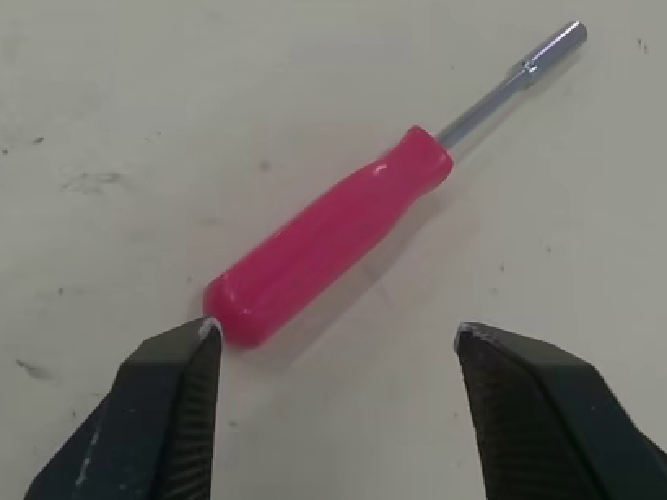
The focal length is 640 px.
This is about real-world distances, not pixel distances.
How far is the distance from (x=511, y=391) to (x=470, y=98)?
0.153 m

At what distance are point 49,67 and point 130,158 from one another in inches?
1.46

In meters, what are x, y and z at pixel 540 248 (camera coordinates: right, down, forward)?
(0.063, 0.000, 0.199)

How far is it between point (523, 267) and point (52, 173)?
137 mm

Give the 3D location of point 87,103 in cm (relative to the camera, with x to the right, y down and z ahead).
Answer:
(-7.0, -4.1, 17.9)

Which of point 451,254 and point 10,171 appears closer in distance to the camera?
point 10,171

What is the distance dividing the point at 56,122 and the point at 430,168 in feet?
0.349

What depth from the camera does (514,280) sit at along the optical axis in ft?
0.630

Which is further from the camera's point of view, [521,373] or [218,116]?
[218,116]

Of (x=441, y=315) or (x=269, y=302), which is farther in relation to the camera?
(x=441, y=315)

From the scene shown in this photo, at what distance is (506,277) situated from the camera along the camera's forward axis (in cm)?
19.2

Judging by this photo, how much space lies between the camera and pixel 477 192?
0.659 ft

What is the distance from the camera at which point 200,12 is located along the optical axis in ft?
0.663

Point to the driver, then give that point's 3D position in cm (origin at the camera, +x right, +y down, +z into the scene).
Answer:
(332,240), at (0.0, -0.2, 17.1)

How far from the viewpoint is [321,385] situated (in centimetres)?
16.0

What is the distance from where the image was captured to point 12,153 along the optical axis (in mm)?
167

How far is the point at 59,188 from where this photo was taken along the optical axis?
167mm

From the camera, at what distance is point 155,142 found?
0.589 ft
